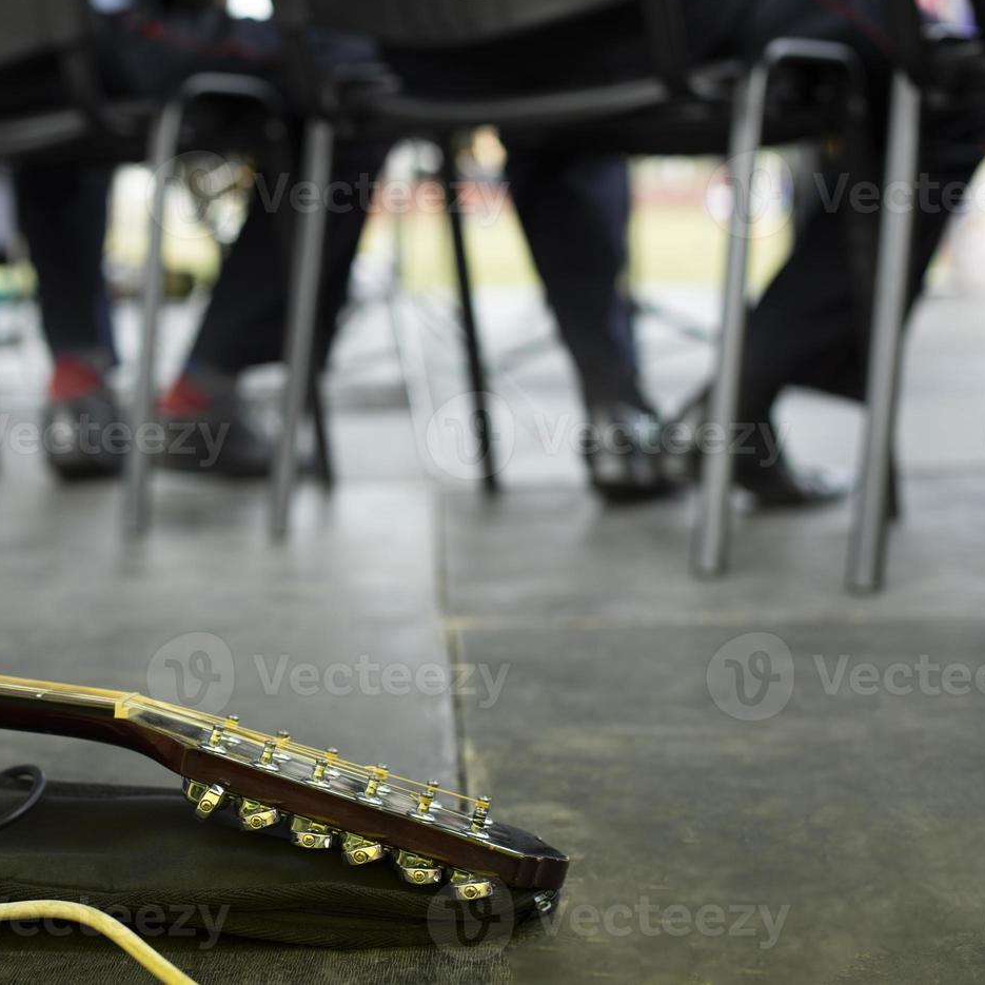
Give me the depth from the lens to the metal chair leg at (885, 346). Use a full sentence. The depth of the metal chair leg at (885, 346) is 1.721 m.
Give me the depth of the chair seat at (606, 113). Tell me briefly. The depth of the chair seat at (606, 113) is 1.811 m.
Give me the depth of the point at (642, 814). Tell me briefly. The depth of the point at (642, 814) is 1.322 m.
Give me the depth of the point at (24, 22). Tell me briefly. The depth of the point at (24, 22) is 1.966 m.
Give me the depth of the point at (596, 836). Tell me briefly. The depth of the point at (596, 836) is 1.299 m.
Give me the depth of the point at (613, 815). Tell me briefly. The depth of the point at (613, 815) is 1.322 m.
